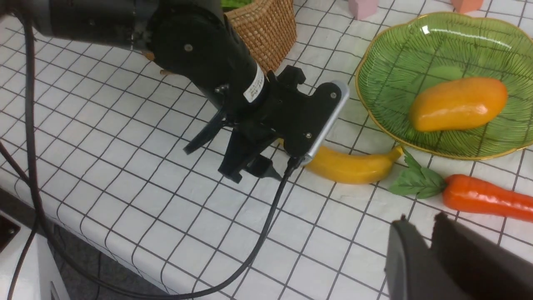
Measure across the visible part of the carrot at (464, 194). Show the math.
Real span ≈ 4.0 cm
Edges: (459, 210), (471, 176)
Span in pixels = √((471 - 459)² + (210 - 176)²) = 36 px
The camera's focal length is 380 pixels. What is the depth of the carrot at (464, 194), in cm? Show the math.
Distance from the camera = focal length · real span / span in pixels = 380 · 4.0 / 36 = 42.2 cm
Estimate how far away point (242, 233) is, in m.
0.473
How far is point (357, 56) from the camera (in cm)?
59.9
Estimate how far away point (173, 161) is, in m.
0.546
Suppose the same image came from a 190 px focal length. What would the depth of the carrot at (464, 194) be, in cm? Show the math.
Distance from the camera = focal length · real span / span in pixels = 190 · 4.0 / 36 = 21.1 cm
